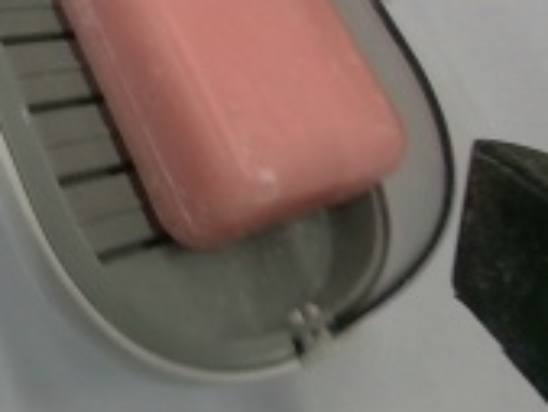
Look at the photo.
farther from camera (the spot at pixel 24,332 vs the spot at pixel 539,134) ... spot at pixel 539,134
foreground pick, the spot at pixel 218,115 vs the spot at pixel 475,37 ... spot at pixel 218,115
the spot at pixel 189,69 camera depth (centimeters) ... 12.8
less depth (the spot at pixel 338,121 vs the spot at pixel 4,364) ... spot at pixel 338,121
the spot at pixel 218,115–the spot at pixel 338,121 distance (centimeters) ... 2.4
